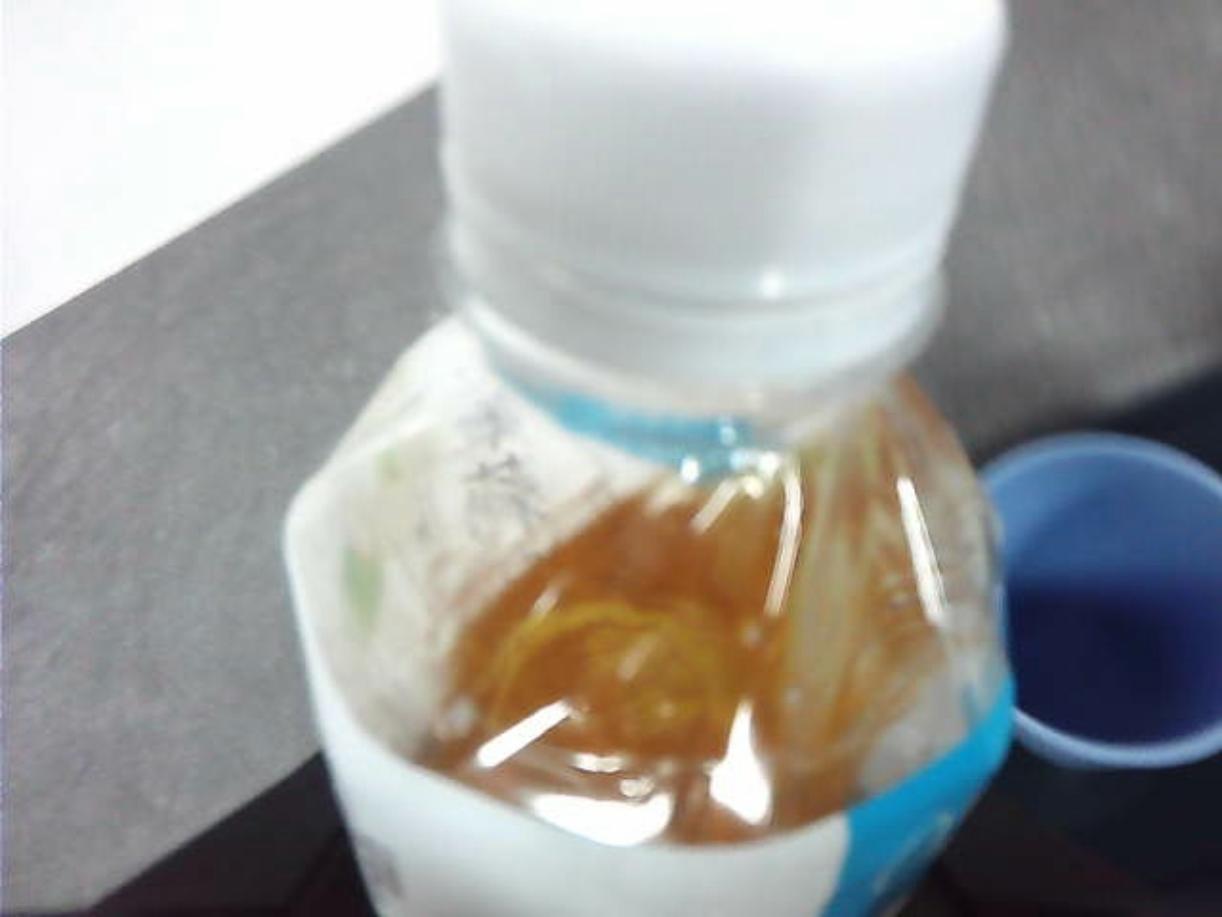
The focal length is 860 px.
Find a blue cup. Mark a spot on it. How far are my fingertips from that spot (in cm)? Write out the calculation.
Where the fingertips would meet: at (632, 668), depth ≈ 12.3 cm
Blue cup: at (1110, 516), depth ≈ 25.2 cm
Forward = object depth − fingertip depth = 25.2 − 12.3 = 12.9 cm
Right of the fingertips ≈ 13.9 cm
Down from the fingertips ≈ -1.3 cm
Total distance = √(forward² + right² + down²) = √(12.9² + 13.9² + (-1.3)²) = 19.0 cm
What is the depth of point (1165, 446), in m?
0.326
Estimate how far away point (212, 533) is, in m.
0.500
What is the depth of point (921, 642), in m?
0.270
